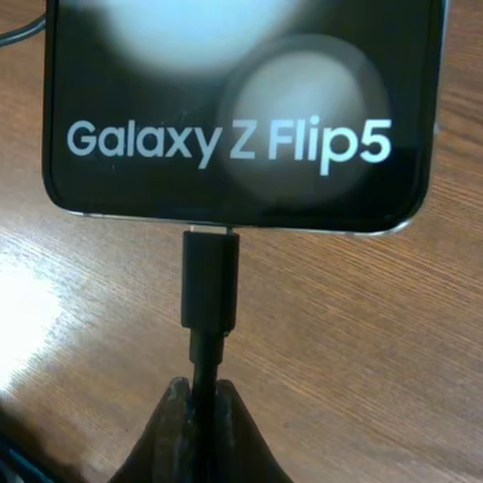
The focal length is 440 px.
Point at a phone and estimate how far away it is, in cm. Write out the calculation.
Location: (240, 109)
Endpoints: (44, 116), (435, 116)
Span in the image = 435 - 44 = 391 px
Actual span ≈ 6.9 cm
Distance = focal length · actual span / span in the image = 440 · 6.9 / 391 = 7.8 cm
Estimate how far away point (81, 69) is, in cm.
8.2
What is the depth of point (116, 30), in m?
0.079
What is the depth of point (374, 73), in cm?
6.7
